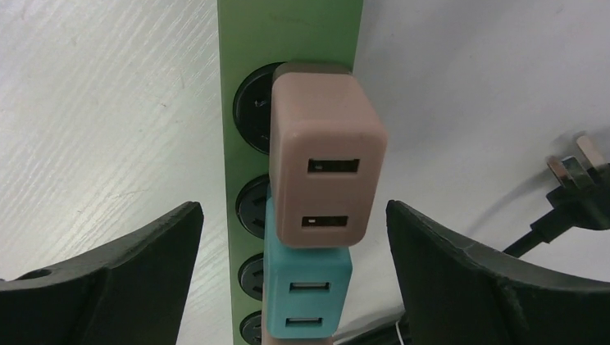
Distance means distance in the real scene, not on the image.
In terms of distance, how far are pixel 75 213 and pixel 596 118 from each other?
0.268 m

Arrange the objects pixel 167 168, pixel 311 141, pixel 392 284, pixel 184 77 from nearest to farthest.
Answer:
pixel 311 141 → pixel 184 77 → pixel 167 168 → pixel 392 284

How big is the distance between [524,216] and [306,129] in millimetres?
184

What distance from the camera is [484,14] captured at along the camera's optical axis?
143 millimetres

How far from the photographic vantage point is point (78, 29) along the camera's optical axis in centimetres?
13.3

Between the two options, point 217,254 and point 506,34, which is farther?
point 217,254

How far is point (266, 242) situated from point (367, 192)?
0.052 meters

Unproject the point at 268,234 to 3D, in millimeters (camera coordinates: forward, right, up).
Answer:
(118, -12, -21)

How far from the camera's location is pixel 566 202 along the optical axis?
0.576 ft

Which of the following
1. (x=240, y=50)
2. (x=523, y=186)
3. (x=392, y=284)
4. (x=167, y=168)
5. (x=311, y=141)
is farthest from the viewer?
(x=392, y=284)

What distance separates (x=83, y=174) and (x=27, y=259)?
76 mm

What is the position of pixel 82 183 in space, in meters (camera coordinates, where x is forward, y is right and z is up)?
(0.173, -0.111, -0.005)

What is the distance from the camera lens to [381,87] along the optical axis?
157 mm

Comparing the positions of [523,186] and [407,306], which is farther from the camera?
[523,186]

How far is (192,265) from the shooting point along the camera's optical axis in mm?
138

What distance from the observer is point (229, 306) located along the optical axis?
23.6cm

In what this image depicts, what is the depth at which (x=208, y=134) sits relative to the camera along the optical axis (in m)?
0.163

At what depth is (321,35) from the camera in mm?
115

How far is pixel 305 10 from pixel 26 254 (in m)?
0.205

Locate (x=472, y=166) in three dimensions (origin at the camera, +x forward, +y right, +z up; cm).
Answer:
(18.6, 8.7, 0.3)

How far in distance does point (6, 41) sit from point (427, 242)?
171 mm

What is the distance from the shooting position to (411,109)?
0.165 m

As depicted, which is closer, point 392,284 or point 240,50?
point 240,50
